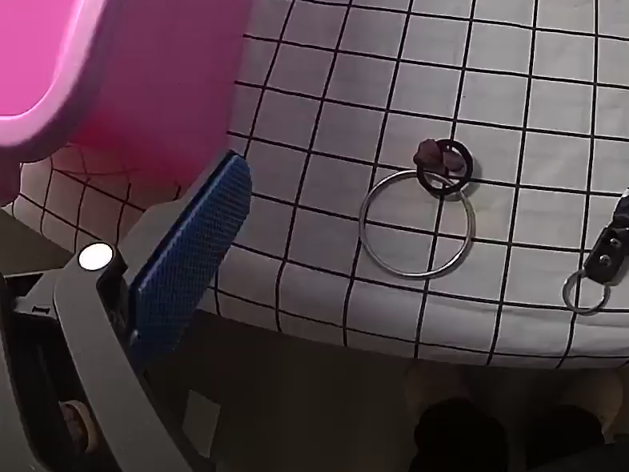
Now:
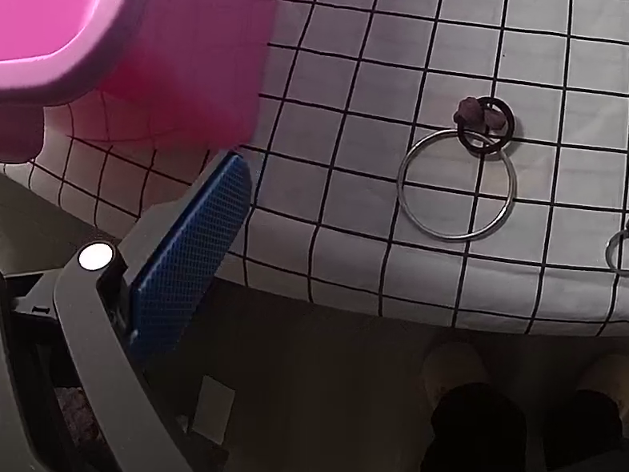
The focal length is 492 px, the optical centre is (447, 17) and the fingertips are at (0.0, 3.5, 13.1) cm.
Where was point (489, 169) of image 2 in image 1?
[448, 209]
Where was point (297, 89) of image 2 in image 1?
[263, 128]
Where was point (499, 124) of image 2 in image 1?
[458, 166]
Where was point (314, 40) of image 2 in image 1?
[280, 79]
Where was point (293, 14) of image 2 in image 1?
[259, 53]
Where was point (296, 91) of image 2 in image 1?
[262, 130]
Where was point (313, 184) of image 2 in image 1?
[279, 221]
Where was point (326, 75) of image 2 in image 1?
[291, 115]
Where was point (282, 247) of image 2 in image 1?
[250, 280]
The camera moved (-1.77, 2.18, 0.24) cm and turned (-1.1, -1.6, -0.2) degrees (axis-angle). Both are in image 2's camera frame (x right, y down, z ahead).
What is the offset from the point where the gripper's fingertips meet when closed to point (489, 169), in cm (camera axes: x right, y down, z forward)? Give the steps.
In image 1: (448, 209)
Lens distortion: too large to triangulate
Estimated depth ≈ 29.5 cm
Right of the camera ≈ 2.6 cm
Down from the camera ≈ 9.4 cm
Offset = (right, down, depth) - fingertips = (2.6, 9.4, 29.5) - (0.0, 3.5, 13.1) = (2.6, 5.9, 16.4) cm
If I closed now, would that point be between the fingertips? no
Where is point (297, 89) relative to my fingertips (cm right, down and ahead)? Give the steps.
In image 1: (263, 128)
Lens distortion: too large to triangulate
Estimated depth ≈ 32.8 cm
Right of the camera ≈ -10.5 cm
Down from the camera ≈ 5.0 cm
Offset = (right, down, depth) - fingertips = (-10.5, 5.0, 32.8) - (0.0, 3.5, 13.1) = (-10.5, 1.5, 19.7) cm
If I closed now, would that point be between the fingertips? no
